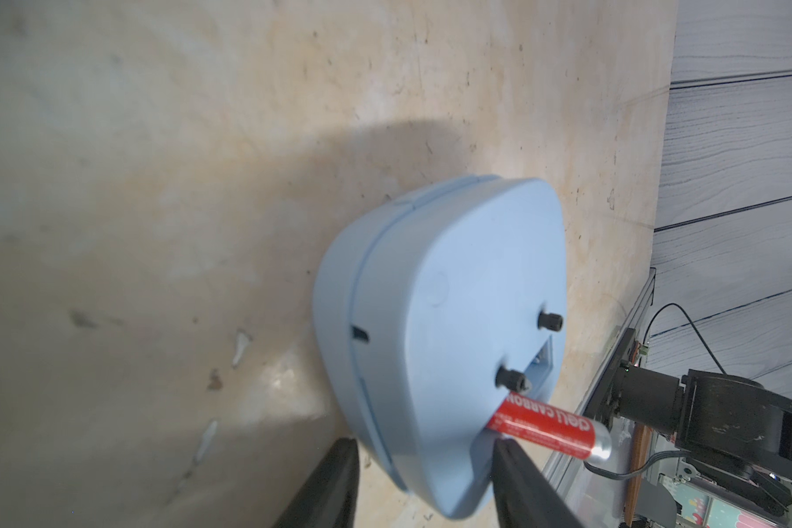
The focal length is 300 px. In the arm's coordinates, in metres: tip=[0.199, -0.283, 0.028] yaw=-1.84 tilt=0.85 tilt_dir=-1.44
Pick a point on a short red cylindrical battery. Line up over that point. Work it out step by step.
Short red cylindrical battery: at (545, 427)
Going straight down, the gripper lands at: (414, 445)
Error right in the image: about 0.023 m
Error up in the image: about 0.010 m
Image right, in the arm's axes = (cos(yaw), sin(yaw)) = (cos(-1.84), sin(-1.84)) = (-0.266, -0.964)
Image up, in the arm's axes = (-sin(yaw), cos(yaw)) = (0.964, -0.266)
Move = error right * image right + error up * image up = 0.023 * (-0.266, -0.964) + 0.010 * (0.964, -0.266) = (0.004, -0.025) m
Goal = tip + move = (0.199, -0.283) + (0.004, -0.025) = (0.203, -0.308) m
Distance to move = sqrt(0.004^2 + (-0.025)^2) = 0.025 m
Lined up before the move (within 0.02 m)? 0.025 >= 0.02, so no
